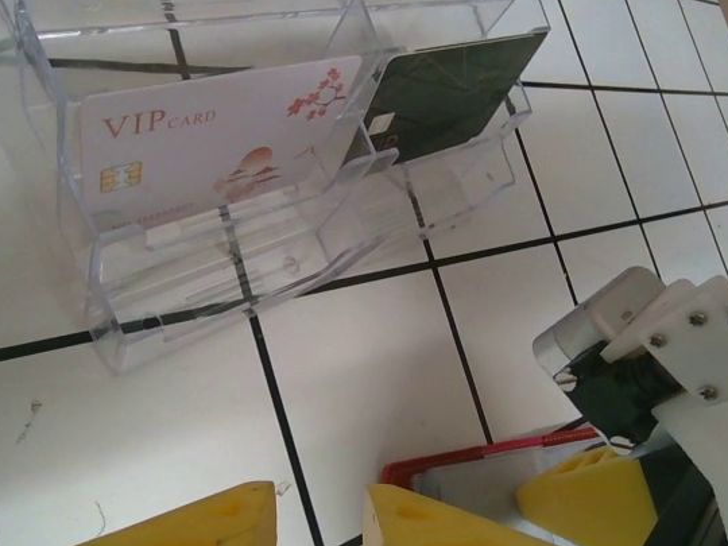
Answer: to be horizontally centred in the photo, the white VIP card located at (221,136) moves right.
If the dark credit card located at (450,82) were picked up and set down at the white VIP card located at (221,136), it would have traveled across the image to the left.
